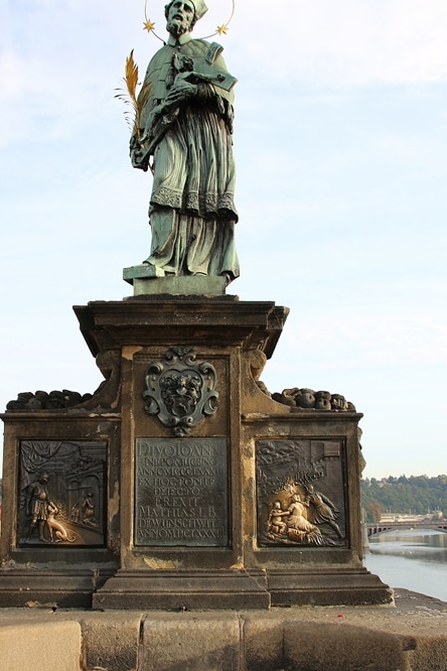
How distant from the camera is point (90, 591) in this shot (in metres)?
5.45

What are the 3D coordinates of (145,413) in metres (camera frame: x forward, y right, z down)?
(5.83, -0.58, 0.58)

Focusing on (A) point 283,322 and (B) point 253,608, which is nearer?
(B) point 253,608

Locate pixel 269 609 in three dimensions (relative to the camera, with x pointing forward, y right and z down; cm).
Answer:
(534, 31, 187)

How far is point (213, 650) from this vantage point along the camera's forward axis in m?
4.70

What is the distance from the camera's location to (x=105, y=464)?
587 cm

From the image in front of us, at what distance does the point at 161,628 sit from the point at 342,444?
2.07 m

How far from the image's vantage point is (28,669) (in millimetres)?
4324

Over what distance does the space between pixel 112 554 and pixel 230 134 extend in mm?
3732

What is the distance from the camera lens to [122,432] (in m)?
5.78

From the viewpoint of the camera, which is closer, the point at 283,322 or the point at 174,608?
the point at 174,608

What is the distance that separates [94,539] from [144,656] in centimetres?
126

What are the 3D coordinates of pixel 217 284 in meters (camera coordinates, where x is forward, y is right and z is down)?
(6.42, -0.05, -0.41)

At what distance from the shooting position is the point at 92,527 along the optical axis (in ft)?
18.9

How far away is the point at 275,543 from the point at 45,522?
172 centimetres

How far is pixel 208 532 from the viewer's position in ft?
18.5

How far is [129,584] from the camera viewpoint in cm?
537

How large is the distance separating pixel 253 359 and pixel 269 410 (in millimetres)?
455

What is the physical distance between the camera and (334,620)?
4.78m

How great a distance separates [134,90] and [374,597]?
15.7ft
